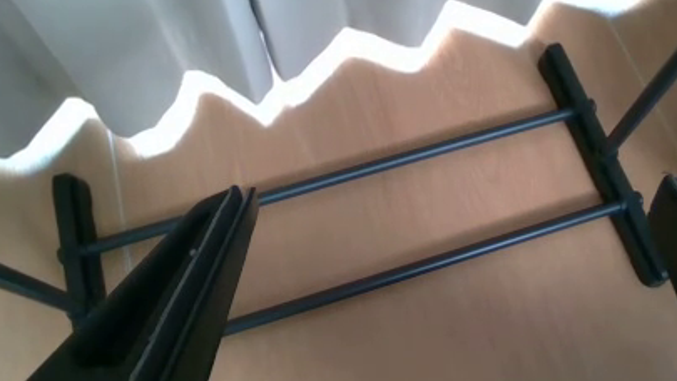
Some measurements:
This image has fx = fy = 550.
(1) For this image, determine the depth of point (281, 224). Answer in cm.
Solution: 80.4 cm
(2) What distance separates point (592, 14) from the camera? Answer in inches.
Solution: 36.1 in
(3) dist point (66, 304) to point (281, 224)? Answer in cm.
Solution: 28.6 cm
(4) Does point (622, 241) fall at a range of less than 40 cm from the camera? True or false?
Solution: false
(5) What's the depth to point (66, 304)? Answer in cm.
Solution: 72.3 cm
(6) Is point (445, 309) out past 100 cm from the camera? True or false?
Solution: false
